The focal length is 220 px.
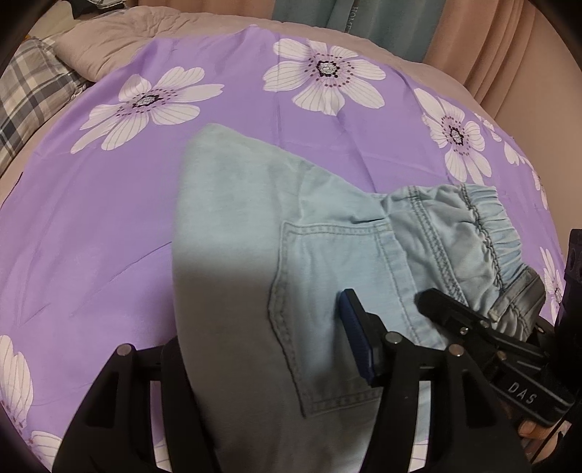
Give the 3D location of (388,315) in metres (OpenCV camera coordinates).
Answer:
(0.058, 0.046, 0.120)

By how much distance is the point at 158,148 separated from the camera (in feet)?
0.633

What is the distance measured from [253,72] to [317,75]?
11.2 cm

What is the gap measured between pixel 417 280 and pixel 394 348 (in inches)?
3.16

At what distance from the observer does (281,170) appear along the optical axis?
0.140 metres

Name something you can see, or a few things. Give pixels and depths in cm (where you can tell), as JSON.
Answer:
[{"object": "elastic waistband", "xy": [491, 233]}, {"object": "light-blue pants", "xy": [233, 233]}, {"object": "back pocket", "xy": [327, 313], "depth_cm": 11.1}, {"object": "purple floral sheet", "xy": [90, 225]}]

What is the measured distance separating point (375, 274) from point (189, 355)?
11.5 cm

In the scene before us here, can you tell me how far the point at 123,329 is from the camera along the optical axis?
9.9 centimetres

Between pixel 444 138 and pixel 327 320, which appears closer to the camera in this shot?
pixel 327 320

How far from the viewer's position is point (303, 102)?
292 millimetres

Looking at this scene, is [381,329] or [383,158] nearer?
[381,329]

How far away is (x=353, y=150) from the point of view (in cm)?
24.0

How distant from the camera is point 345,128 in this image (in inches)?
10.45

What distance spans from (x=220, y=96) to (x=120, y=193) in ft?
0.703

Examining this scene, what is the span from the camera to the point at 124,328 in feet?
0.326

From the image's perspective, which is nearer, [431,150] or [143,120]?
[143,120]

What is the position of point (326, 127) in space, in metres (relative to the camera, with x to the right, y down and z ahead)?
(0.046, -0.144, 0.260)

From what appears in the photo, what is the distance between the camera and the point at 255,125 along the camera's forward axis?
23.9 cm
